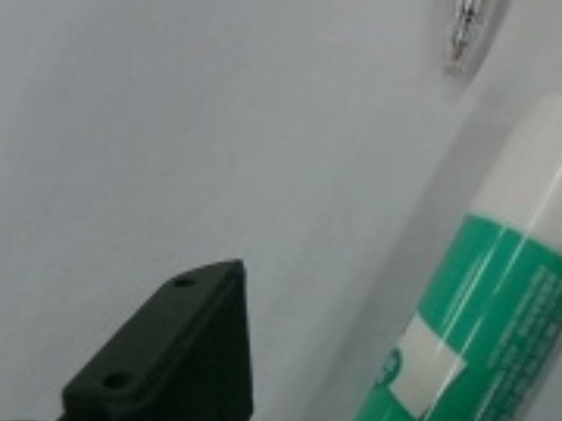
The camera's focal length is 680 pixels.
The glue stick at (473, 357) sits 10.8 centimeters from the camera.
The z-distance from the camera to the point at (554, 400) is 12.6 centimeters.
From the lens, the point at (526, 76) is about 13.6 centimeters away.
